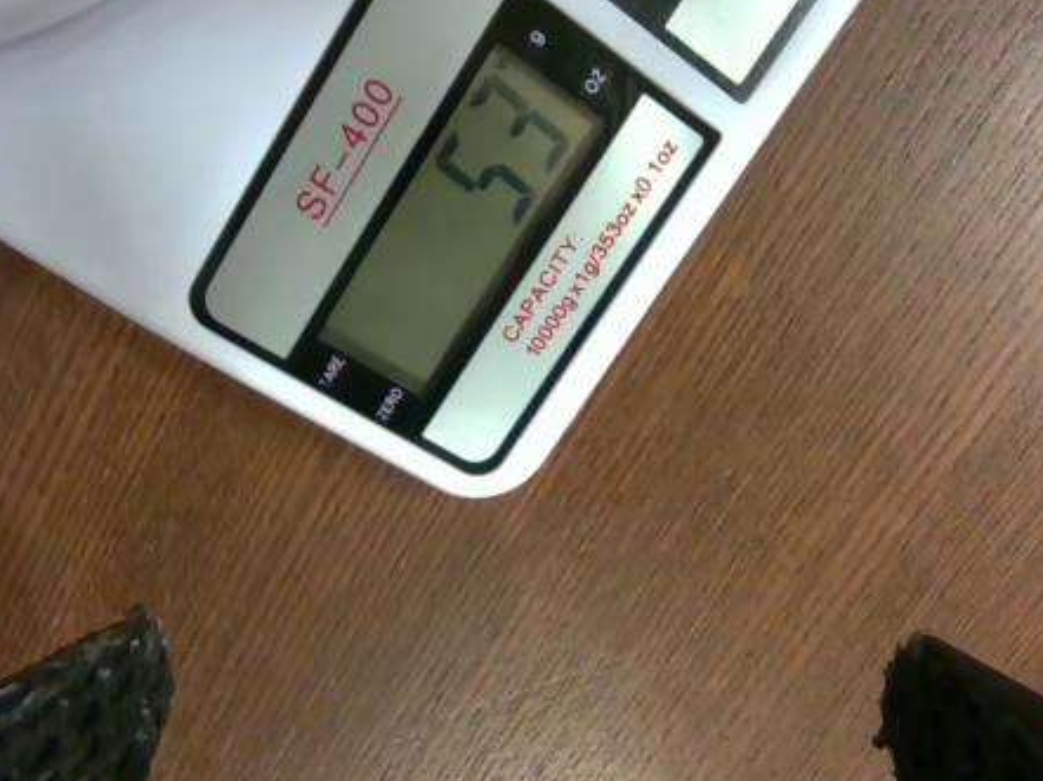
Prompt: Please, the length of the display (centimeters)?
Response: 5.2 centimeters

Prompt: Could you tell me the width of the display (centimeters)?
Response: 1.9 centimeters

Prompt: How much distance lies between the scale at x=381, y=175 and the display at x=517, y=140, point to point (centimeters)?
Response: 2.1 centimeters

